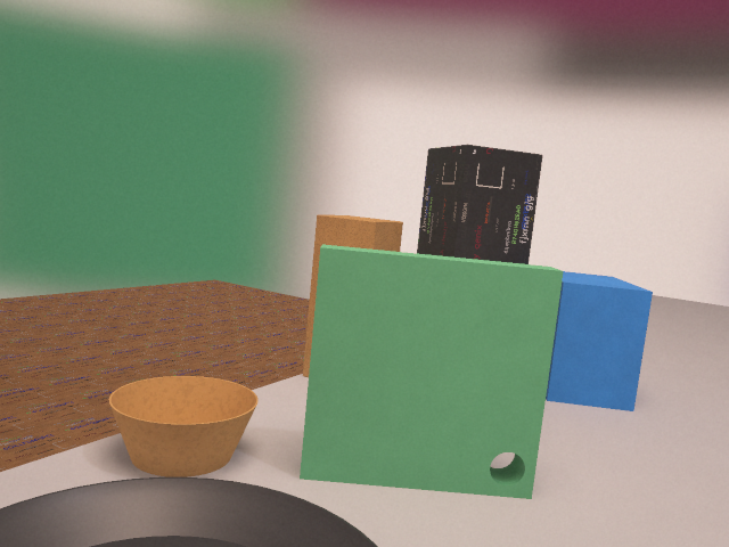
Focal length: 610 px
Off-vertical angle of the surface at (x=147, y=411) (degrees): 21
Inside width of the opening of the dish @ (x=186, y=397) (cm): 8.2
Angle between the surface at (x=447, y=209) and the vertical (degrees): 0
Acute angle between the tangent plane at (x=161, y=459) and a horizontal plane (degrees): 69
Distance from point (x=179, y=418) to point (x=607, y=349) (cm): 36.0
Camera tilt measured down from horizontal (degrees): 7
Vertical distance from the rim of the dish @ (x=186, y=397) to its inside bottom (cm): 3.0
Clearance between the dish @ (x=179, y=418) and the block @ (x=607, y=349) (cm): 28.2
